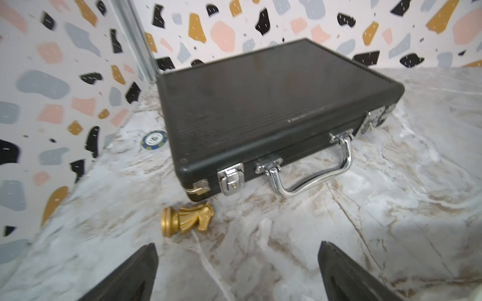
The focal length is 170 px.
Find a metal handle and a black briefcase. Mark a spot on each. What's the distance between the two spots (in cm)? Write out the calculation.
Metal handle: at (272, 168), depth ≈ 18.7 cm
Black briefcase: at (256, 109), depth ≈ 19.8 cm
Gap across the image ≈ 6.6 cm
Depth gap = 19.8 - 18.7 = 1.1 cm
Total distance = √(gap across the image² + depth gap²) = √(6.6² + 1.1²) = 6.7 cm
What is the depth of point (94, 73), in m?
0.316
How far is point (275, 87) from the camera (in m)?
0.223
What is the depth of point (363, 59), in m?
0.391
